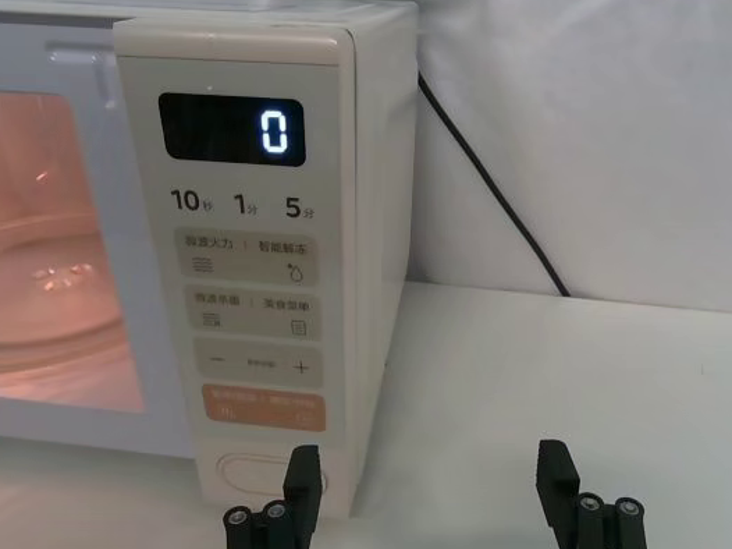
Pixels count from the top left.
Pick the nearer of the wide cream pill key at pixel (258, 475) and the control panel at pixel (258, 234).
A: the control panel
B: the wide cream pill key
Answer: A
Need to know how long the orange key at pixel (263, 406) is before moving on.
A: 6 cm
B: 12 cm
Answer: A
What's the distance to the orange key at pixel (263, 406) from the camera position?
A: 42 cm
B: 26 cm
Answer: B
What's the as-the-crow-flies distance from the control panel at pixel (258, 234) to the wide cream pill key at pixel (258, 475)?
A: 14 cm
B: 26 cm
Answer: A
